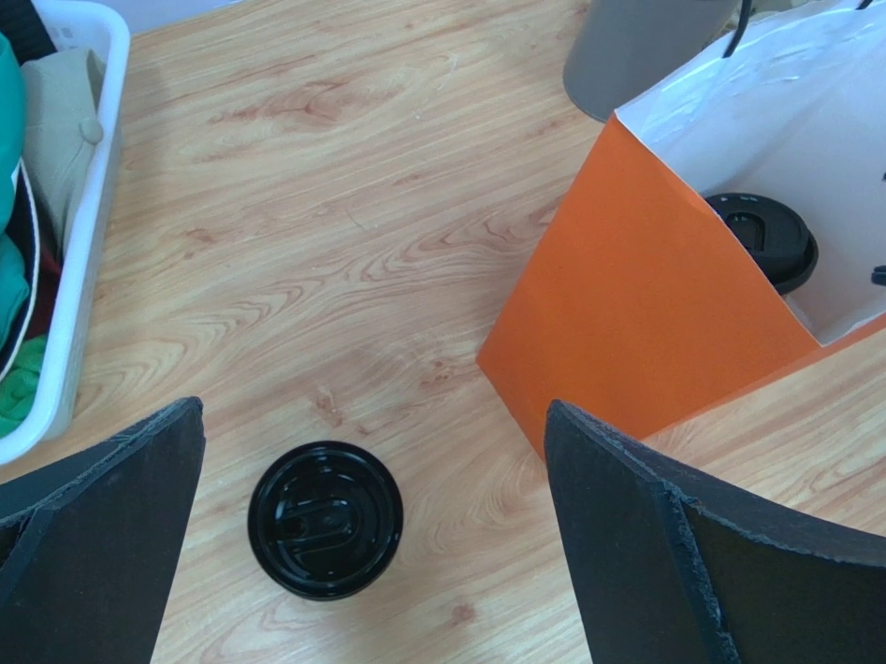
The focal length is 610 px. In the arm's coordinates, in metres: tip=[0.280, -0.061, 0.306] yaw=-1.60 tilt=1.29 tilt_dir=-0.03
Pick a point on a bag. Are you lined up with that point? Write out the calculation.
Bag: pixel (648, 325)
Going straight down, the gripper lands at: (368, 530)
Error right in the image ≈ 0.119 m
Error up in the image ≈ 0.072 m
Image right, in the arm's axes = (cos(yaw), sin(yaw)) = (cos(-1.60), sin(-1.60)) = (-0.029, -1.000)
Image up, in the arm's axes = (-sin(yaw), cos(yaw)) = (1.000, -0.029)
Move = error right × image right + error up × image up = 0.119 × (-0.029, -1.000) + 0.072 × (1.000, -0.029) = (0.069, -0.121) m
Target = tip + move = (0.280, -0.061) + (0.069, -0.121) = (0.349, -0.182) m
Length of the move = √(0.069² + (-0.121)²) = 0.139 m
Lined up (within 0.02 m)? 0.139 ≥ 0.02, so no
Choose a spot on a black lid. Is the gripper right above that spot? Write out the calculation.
Black lid: pixel (324, 515)
Going straight down, the gripper lands at: (368, 530)
Error right in the image ≈ -0.027 m
Error up in the image ≈ 0.009 m
Image right, in the arm's axes = (cos(yaw), sin(yaw)) = (cos(-1.60), sin(-1.60)) = (-0.029, -1.000)
Image up, in the arm's axes = (-sin(yaw), cos(yaw)) = (1.000, -0.029)
Move = error right × image right + error up × image up = -0.027 × (-0.029, -1.000) + 0.009 × (1.000, -0.029) = (0.010, 0.027) m
Target = tip + move = (0.280, -0.061) + (0.010, 0.027) = (0.290, -0.034) m
Length of the move = √(0.010² + 0.027²) = 0.029 m
Lined up (within 0.02 m)? 0.029 ≥ 0.02, so no
